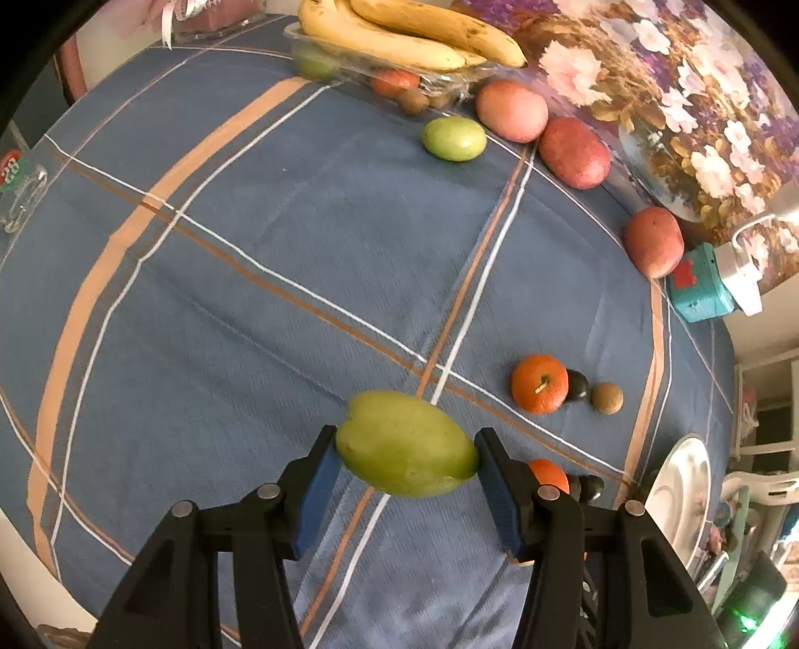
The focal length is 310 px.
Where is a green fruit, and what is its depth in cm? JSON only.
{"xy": [395, 440], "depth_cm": 8.5}
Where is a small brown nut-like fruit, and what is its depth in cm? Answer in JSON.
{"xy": [605, 395], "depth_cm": 18.8}
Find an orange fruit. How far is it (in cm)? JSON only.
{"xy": [539, 382], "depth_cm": 16.2}
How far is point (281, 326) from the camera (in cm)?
15.3
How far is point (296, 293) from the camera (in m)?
0.159
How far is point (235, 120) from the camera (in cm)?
16.7
